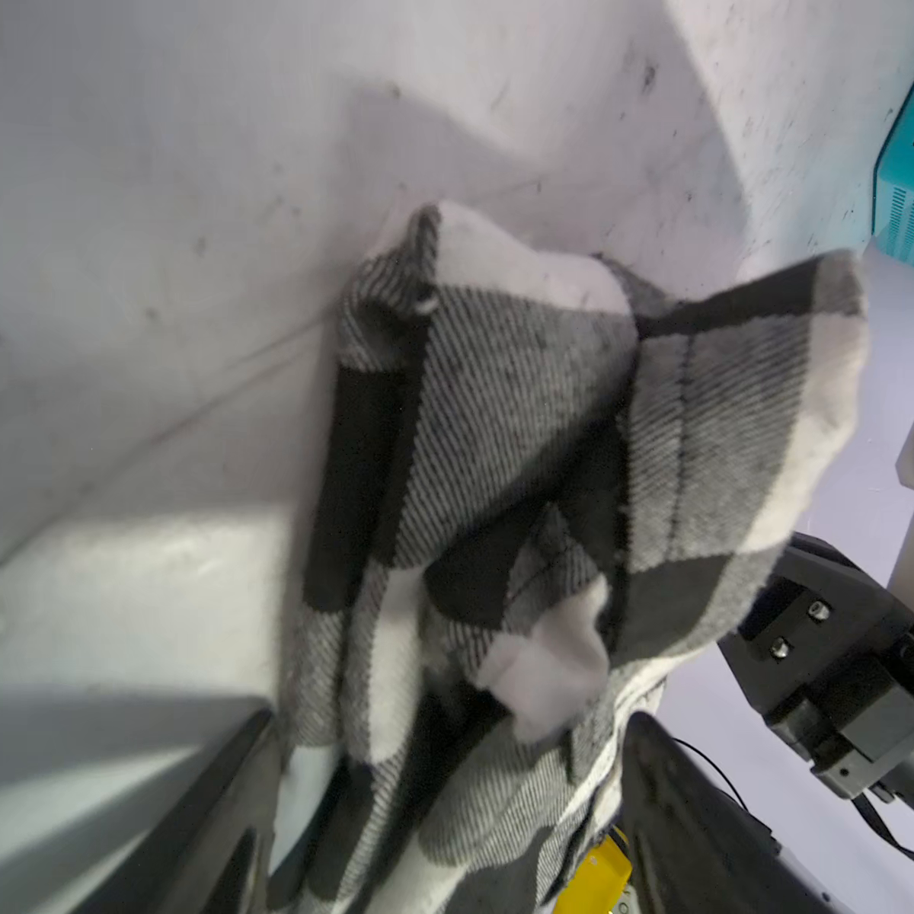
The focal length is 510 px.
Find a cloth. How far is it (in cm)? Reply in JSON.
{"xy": [585, 439], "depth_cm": 8.1}
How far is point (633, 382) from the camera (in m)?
0.079
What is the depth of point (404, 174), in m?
0.068
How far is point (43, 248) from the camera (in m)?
0.045
